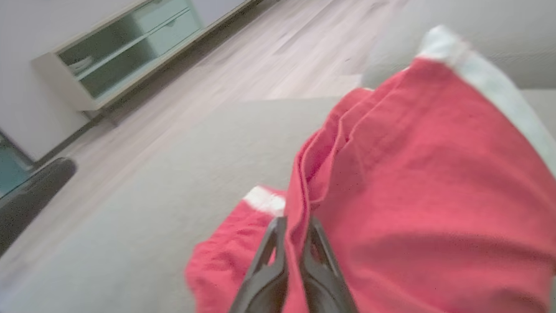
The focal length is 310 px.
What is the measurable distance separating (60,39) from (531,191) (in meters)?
2.511

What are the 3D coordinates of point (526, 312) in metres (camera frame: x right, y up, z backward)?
(0.093, -0.057, -0.102)

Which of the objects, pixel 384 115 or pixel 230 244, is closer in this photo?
pixel 384 115

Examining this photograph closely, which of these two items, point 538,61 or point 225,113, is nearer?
point 538,61

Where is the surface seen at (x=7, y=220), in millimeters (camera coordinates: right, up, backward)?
(-181, -42, -203)

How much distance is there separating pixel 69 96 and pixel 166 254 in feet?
7.016

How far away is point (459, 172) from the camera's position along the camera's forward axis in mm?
119

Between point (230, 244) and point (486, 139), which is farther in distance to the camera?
point (230, 244)

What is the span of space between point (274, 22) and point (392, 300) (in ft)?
8.631

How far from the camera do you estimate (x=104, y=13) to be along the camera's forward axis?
7.302 ft

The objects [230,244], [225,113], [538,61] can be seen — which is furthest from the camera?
[225,113]

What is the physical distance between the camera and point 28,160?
1.917 m

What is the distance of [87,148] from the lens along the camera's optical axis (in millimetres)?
1976

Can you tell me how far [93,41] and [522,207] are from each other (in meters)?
2.348

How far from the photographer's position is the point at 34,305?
1.083 ft

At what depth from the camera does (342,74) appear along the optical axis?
1.354 meters

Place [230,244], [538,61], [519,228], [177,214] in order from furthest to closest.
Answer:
[538,61]
[177,214]
[230,244]
[519,228]

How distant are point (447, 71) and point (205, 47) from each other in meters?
2.808

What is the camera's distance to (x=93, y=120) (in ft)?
7.215

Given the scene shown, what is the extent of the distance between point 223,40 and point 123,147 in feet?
4.391

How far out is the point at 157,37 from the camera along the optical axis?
85.93 inches

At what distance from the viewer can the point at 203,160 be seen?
41.2 centimetres

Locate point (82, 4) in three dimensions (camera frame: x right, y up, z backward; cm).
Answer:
(-124.8, 96.3, -211.9)
